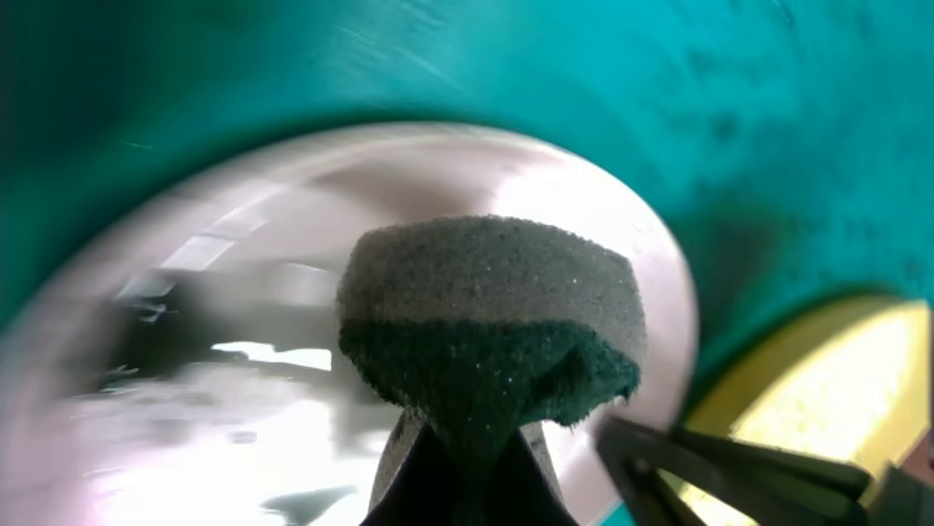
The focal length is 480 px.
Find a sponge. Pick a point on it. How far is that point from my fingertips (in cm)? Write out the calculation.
Where the fingertips would meet: pixel (464, 432), depth ~ 9.5 cm
Sponge: pixel (491, 306), depth ~ 7.0 cm
Forward = object depth - fingertip depth = 7.0 - 9.5 = -2.5 cm
Right of the fingertips ~ 0.4 cm
Down from the fingertips ~ -2.8 cm
Straight-line distance = sqrt(forward**2 + right**2 + down**2) = sqrt((-2.5)**2 + 0.4**2 + (-2.8)**2) = 3.8 cm
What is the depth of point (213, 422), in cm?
12.7
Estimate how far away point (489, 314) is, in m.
0.07
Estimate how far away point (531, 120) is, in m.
0.12
